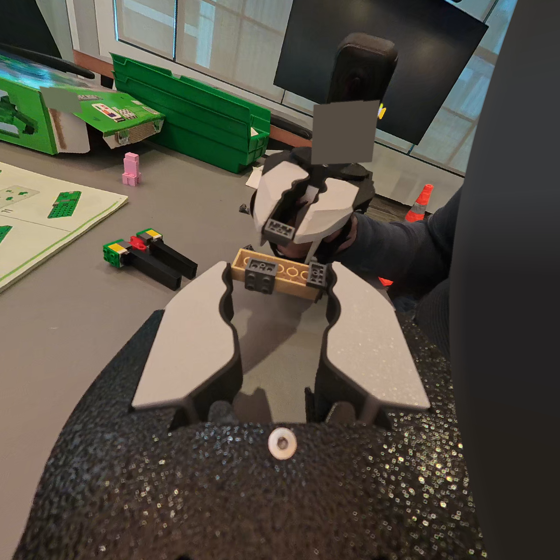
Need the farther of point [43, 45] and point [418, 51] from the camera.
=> point [418, 51]
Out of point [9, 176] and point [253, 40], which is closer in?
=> point [9, 176]
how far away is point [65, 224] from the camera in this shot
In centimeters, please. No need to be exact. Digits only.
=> 23
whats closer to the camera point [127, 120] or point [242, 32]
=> point [127, 120]
